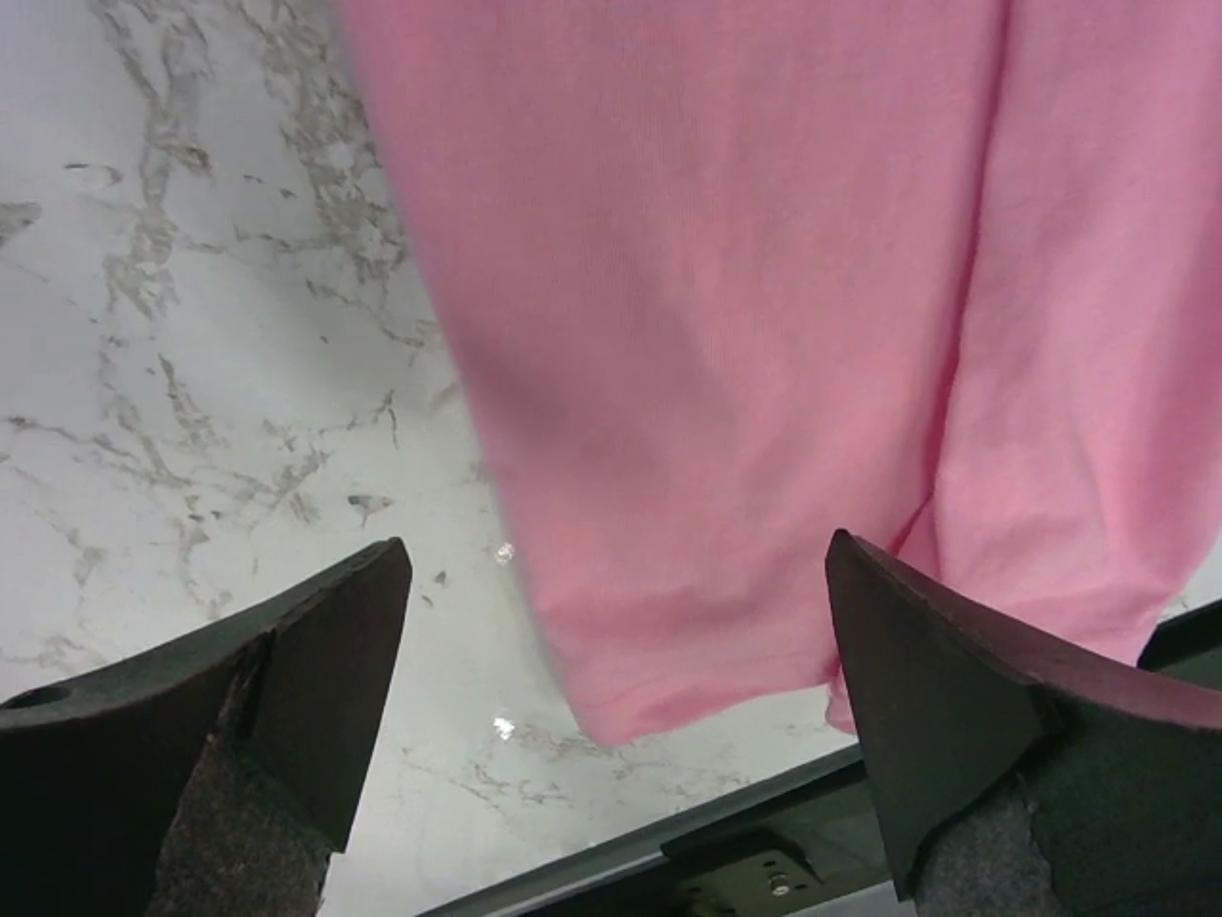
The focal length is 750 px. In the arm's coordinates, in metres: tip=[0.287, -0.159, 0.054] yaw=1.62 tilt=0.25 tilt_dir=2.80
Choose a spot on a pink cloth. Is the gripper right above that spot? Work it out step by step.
Pink cloth: pixel (787, 272)
Where the gripper would land: (597, 426)
Error right in the image ≈ 0.043 m
Error up in the image ≈ 0.039 m
Image right, in the arm's axes = (cos(yaw), sin(yaw)) = (cos(1.62), sin(1.62)) = (-0.049, 0.999)
Image up, in the arm's axes = (-sin(yaw), cos(yaw)) = (-0.999, -0.049)
Move = error right · image right + error up · image up = 0.043 · (-0.049, 0.999) + 0.039 · (-0.999, -0.049) = (-0.041, 0.041) m
New position = tip + move = (0.287, -0.159) + (-0.041, 0.041) = (0.246, -0.118) m
Distance to move = √((-0.041)² + 0.041²) = 0.058 m
Lined up (within 0.02 m)? 0.058 ≥ 0.02, so no
